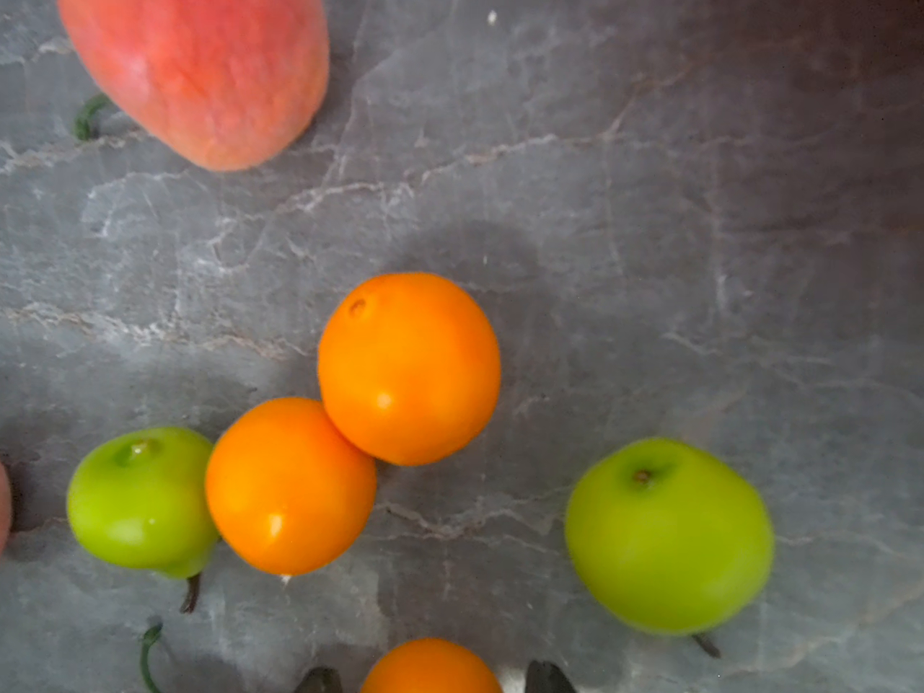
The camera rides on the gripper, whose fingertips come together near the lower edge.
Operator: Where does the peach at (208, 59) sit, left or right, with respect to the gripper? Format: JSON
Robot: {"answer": "left"}
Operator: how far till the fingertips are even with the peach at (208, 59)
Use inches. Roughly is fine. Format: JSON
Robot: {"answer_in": 1}
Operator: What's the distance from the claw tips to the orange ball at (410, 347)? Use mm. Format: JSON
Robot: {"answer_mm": 62}
